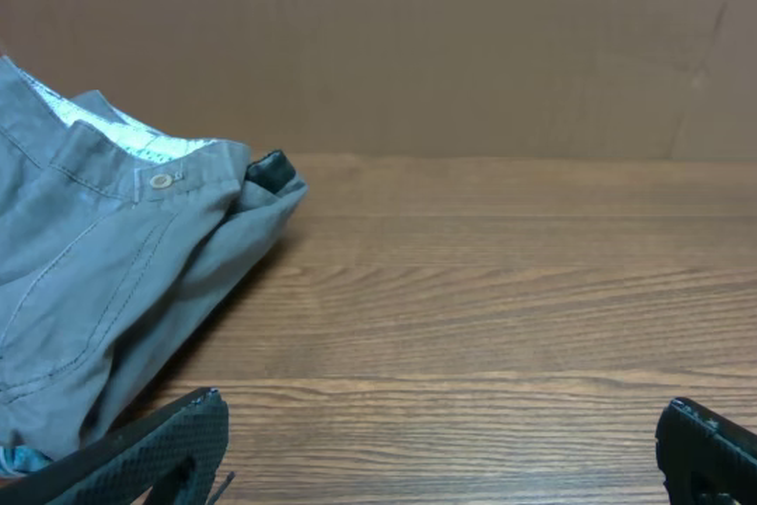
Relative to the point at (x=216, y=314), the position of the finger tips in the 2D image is lower.
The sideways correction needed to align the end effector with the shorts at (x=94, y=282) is 18 cm left.
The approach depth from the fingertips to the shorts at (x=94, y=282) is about 13 cm.
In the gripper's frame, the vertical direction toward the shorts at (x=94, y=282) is down.
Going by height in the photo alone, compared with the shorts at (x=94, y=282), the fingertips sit lower.
